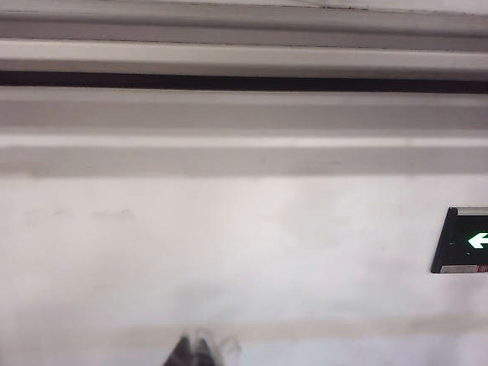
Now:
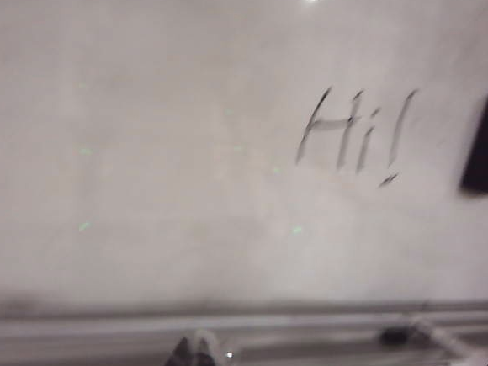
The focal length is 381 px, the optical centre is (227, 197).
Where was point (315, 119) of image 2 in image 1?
out of view
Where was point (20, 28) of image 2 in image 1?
out of view
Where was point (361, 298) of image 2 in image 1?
out of view
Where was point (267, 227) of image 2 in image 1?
out of view
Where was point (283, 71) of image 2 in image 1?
out of view
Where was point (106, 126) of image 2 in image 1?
out of view
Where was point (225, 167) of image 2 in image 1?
out of view
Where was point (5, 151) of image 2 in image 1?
out of view
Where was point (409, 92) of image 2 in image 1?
out of view
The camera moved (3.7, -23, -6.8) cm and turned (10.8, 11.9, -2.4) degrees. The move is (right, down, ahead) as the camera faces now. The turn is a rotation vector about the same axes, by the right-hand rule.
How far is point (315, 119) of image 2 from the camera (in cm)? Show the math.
In image 1: out of view, so can't triangulate
Estimated depth ≈ 42.2 cm
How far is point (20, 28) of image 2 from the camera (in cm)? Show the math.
In image 1: out of view, so can't triangulate
Estimated depth ≈ 32.9 cm
